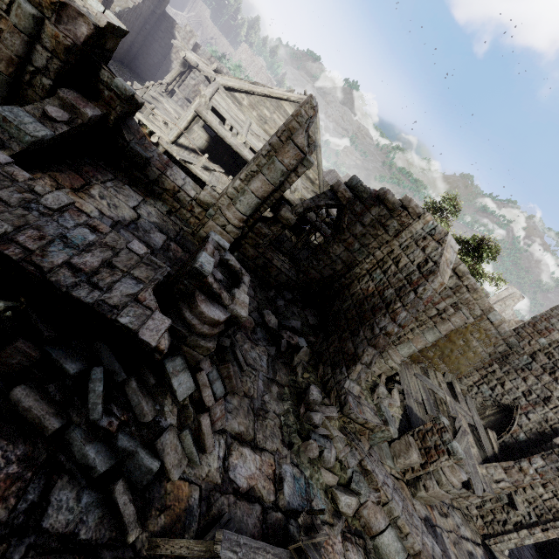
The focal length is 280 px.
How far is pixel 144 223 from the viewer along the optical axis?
774 cm

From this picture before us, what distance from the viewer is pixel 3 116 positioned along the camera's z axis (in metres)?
5.37

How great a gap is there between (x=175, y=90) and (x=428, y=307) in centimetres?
2317

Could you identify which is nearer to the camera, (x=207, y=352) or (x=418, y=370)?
(x=207, y=352)

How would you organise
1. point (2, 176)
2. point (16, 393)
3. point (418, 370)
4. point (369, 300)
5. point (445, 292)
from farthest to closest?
1. point (418, 370)
2. point (445, 292)
3. point (369, 300)
4. point (2, 176)
5. point (16, 393)

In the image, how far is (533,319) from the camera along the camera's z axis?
1423 cm

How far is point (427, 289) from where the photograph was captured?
8.28 m

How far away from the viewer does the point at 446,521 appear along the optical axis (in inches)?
387

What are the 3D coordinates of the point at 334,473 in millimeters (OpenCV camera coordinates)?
(1320, 4699, 6758)

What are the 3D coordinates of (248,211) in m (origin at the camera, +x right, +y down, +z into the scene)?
(-0.99, -2.16, 8.91)

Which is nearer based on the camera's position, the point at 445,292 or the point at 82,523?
the point at 82,523

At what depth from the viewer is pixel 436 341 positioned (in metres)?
13.4

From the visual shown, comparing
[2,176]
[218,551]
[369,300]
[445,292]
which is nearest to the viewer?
[218,551]

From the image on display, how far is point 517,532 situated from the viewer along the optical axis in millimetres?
10672

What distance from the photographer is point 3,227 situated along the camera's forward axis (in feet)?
11.8

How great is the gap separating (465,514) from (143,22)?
38438 millimetres

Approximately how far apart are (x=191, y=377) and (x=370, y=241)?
7949mm

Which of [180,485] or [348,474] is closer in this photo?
[180,485]

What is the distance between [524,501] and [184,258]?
15.9m

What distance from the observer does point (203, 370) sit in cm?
507

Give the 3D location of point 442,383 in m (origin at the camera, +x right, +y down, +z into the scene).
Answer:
(8.18, 5.24, 14.04)

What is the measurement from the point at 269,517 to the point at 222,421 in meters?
1.83

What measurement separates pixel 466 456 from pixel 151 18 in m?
36.7
